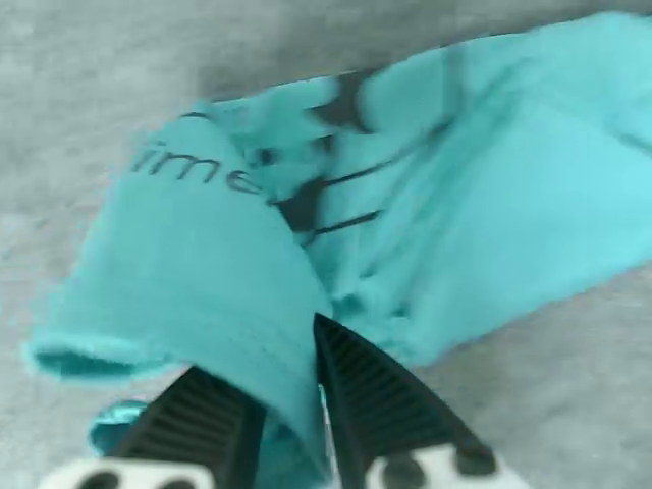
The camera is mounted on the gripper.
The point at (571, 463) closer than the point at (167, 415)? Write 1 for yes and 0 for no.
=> 0
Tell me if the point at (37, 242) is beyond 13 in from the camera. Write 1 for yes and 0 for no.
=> 0
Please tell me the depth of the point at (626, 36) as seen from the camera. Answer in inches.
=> 7.1
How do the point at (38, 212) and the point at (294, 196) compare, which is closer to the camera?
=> point at (294, 196)
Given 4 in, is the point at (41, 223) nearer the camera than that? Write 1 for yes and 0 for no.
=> 0
